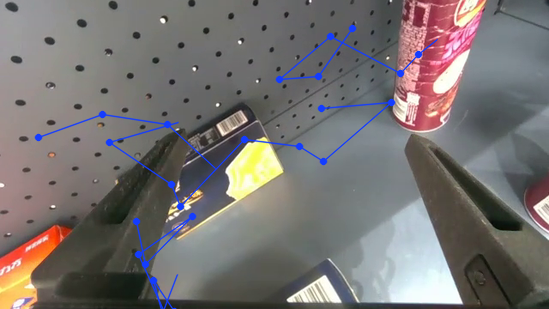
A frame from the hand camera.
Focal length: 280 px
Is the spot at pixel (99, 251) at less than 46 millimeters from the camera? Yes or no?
no
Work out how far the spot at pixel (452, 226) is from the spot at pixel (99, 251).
about 106 millimeters
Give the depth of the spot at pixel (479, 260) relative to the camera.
about 80 millimeters
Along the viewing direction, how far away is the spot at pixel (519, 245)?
about 72 millimeters
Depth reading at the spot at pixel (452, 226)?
about 92 millimeters
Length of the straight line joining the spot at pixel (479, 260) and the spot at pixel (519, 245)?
about 11 millimeters
